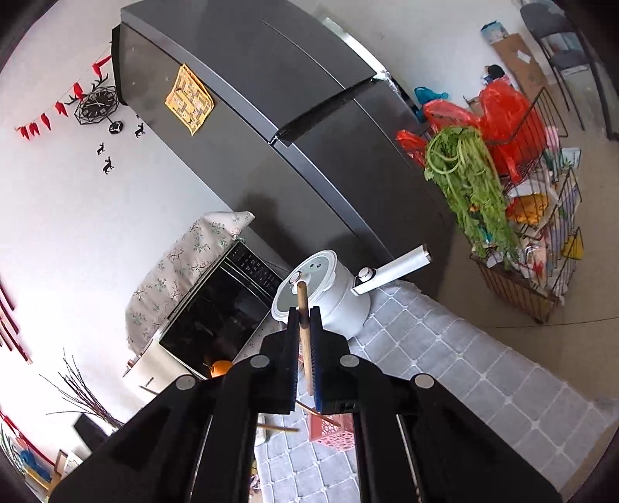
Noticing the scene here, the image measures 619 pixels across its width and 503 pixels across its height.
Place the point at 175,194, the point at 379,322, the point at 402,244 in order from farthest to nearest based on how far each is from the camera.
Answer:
the point at 175,194 > the point at 402,244 > the point at 379,322

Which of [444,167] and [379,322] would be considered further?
[379,322]

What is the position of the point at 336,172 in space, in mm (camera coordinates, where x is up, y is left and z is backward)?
(232, -85, -633)

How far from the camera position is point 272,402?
0.064m

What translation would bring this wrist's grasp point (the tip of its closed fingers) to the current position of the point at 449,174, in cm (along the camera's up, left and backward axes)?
(15.5, -20.8, -15.7)

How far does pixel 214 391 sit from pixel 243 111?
0.680 m

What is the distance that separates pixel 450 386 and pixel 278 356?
15.42 inches

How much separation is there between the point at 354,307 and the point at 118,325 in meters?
0.985

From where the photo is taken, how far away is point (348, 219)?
69.4cm

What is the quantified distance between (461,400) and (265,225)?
3.068 ft

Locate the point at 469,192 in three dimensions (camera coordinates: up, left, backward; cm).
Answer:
(9.7, -25.0, -29.1)

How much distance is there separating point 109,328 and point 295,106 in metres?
1.145

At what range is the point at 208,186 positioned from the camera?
1.044 meters

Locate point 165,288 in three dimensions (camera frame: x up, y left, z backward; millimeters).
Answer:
(-98, 424, -628)

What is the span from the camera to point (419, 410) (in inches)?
2.15

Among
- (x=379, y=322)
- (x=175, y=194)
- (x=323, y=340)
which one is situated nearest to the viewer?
(x=323, y=340)

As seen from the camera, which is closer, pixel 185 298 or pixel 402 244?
pixel 185 298

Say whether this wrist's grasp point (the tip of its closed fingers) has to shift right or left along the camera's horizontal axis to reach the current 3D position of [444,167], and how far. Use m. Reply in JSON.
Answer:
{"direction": "right", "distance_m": 0.201}

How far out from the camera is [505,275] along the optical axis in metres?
0.448

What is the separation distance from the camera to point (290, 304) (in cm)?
60.3

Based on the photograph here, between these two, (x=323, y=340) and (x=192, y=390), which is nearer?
(x=192, y=390)

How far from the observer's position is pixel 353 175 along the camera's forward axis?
66.7 cm

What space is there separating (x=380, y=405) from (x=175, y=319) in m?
0.747

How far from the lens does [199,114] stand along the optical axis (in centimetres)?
63.8

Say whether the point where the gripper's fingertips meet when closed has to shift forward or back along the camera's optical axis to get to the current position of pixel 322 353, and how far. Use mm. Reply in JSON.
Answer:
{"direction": "back", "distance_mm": 46}

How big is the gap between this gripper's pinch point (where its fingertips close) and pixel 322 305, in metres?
0.420

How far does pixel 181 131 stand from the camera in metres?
0.787
